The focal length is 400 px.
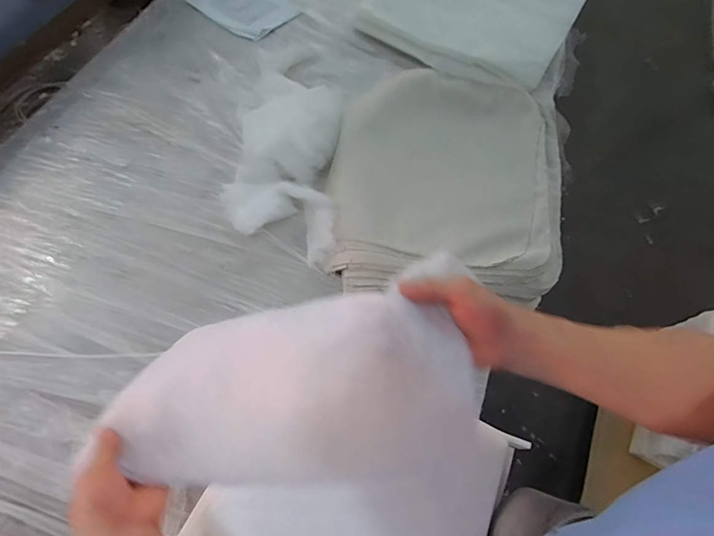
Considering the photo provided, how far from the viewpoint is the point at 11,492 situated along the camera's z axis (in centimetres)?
62.9

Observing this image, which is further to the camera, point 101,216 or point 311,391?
point 101,216

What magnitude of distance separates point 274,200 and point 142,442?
20.24 inches

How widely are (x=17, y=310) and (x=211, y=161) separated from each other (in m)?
0.48

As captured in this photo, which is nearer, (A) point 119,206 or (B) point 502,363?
(B) point 502,363

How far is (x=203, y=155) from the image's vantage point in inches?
37.13

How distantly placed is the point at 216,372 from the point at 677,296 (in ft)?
5.89

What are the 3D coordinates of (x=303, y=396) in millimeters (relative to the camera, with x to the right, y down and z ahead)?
(-56, 132, 412)

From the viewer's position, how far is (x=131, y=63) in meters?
1.07

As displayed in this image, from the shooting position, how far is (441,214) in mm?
846

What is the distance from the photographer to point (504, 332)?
0.40 metres

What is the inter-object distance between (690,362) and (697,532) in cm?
16.4

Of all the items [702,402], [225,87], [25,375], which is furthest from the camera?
[225,87]

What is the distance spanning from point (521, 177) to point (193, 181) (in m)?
0.73

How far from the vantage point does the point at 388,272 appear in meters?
0.76

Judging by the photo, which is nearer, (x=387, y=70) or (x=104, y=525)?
(x=104, y=525)

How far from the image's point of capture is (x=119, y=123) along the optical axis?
97.6 centimetres

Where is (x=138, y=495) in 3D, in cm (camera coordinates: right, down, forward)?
(-22.4, 23.4, 41.0)

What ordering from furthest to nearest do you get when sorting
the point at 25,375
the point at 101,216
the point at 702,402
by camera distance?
the point at 101,216 > the point at 25,375 > the point at 702,402

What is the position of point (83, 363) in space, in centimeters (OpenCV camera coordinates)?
(-49.2, 17.2, 71.9)

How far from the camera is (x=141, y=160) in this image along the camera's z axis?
93.3 centimetres

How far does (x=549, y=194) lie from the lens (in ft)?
2.84

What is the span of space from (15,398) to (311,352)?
24.51 inches
